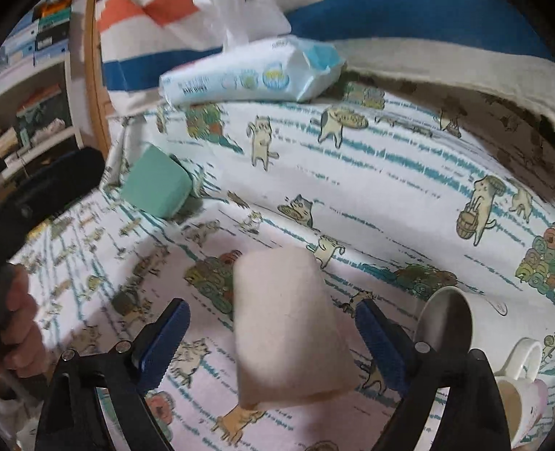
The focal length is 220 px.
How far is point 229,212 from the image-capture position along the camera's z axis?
293 mm

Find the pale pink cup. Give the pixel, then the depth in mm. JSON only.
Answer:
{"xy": [291, 327], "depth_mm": 107}

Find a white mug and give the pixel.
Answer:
[520, 389]

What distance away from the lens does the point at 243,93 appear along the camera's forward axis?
184mm

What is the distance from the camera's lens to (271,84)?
0.17 metres

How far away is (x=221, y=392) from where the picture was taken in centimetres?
12.7

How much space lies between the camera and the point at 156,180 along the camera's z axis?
26.2 centimetres

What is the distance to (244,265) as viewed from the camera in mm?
148

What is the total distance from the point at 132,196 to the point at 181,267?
0.13m

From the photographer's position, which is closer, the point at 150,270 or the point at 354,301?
the point at 354,301

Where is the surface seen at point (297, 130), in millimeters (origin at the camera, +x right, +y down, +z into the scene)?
(17, -81, 176)

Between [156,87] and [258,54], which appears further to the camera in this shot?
[156,87]

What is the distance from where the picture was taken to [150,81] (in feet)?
0.85

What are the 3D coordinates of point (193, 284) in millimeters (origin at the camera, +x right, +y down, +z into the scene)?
(-84, 58, 206)

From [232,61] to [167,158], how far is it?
0.17 meters

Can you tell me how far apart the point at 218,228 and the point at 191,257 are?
0.05 metres

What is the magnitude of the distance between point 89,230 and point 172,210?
165 millimetres

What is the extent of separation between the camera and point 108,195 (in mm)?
356

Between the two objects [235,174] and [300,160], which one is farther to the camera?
[235,174]
